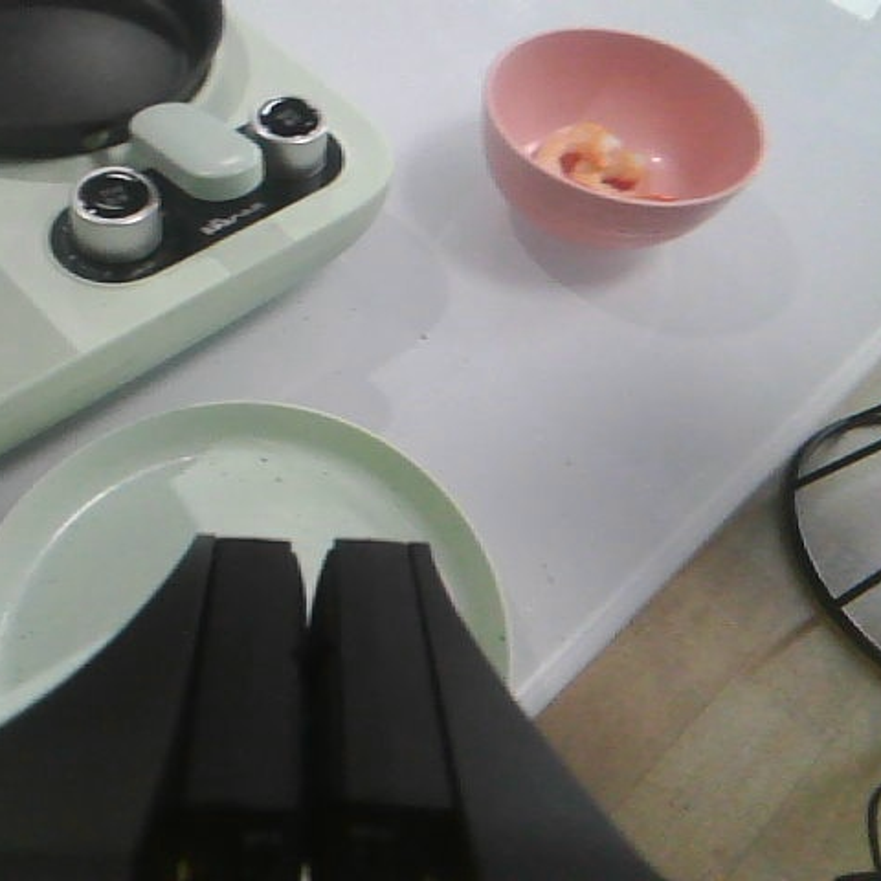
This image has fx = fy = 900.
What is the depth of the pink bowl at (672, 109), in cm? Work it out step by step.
Real size ≈ 13.6 cm
Edge pixels: (485, 138), (762, 138)
Size in pixels = 762 - 485 = 277 px
Depth = focal length · real size / size in pixels = 900 · 13.6 / 277 = 44.2 cm
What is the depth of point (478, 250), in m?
0.46
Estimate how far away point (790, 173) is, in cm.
51.4
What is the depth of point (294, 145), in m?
0.37
